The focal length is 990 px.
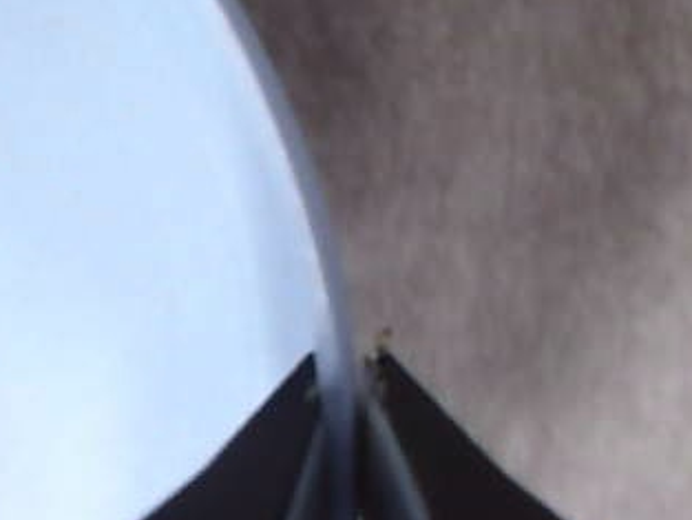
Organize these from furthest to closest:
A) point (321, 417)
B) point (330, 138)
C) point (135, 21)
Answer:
point (330, 138)
point (135, 21)
point (321, 417)

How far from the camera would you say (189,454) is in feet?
0.541

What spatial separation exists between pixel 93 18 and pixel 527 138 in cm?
10.1

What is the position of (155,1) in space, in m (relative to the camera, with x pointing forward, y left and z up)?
(0.142, 0.027, 0.037)

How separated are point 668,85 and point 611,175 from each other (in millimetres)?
22

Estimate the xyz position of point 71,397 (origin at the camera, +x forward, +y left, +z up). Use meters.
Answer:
(0.180, 0.049, -0.024)

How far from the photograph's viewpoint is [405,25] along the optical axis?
0.223 meters

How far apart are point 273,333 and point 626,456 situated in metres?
0.098

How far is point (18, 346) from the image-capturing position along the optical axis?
0.603 ft

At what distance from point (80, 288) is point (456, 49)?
9.9cm

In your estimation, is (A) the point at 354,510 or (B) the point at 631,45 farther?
(B) the point at 631,45

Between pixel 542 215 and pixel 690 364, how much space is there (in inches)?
1.66

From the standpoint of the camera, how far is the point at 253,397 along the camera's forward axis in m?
0.153

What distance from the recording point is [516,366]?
0.718ft

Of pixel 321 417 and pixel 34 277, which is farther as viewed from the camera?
pixel 34 277

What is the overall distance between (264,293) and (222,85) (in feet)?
0.102

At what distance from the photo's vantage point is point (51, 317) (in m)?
0.178

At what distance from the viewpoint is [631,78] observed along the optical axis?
0.205 meters

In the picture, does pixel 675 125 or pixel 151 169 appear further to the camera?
pixel 675 125

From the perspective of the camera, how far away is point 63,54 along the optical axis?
157 millimetres

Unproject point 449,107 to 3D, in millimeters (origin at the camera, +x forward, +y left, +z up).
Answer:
(220, -23, 34)

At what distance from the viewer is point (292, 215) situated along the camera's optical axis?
0.117m

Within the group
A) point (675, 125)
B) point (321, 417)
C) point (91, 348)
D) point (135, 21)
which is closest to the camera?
point (321, 417)
